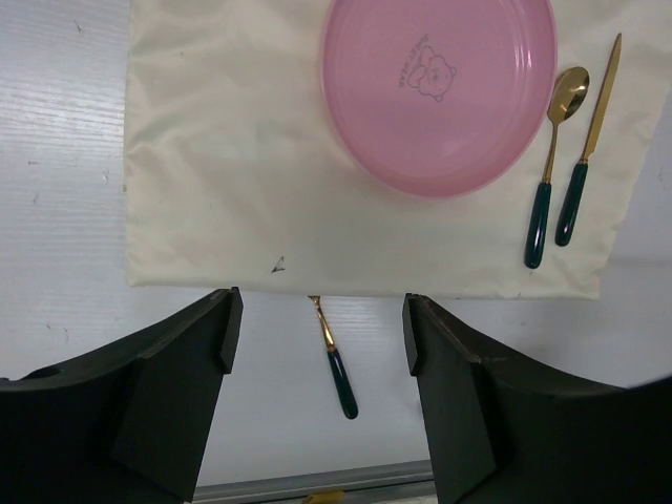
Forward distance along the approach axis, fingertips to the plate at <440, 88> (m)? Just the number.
0.238
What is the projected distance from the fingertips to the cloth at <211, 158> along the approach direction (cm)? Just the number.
16.8
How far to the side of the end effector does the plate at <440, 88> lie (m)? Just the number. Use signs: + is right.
0.089
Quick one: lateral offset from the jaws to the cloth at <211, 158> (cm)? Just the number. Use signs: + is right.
-8.8
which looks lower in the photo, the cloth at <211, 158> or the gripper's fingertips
the gripper's fingertips
